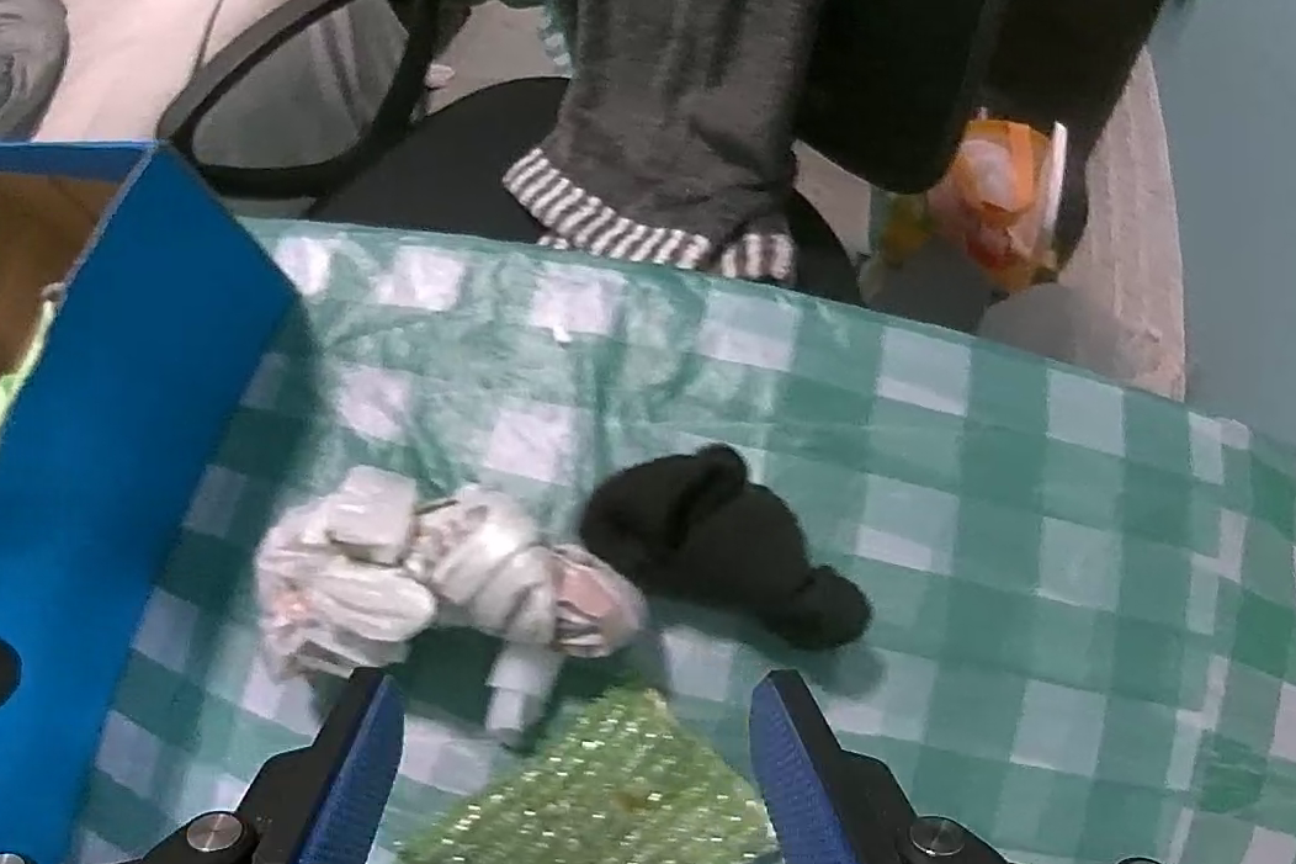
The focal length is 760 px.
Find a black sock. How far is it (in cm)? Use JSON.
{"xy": [729, 551], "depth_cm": 22.8}
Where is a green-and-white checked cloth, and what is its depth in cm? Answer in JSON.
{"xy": [1037, 489], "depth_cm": 24.4}
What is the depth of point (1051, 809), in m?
0.211
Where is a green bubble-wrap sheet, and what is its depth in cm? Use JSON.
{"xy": [594, 847], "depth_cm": 22.4}
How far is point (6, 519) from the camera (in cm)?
21.0
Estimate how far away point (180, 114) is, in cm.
51.3
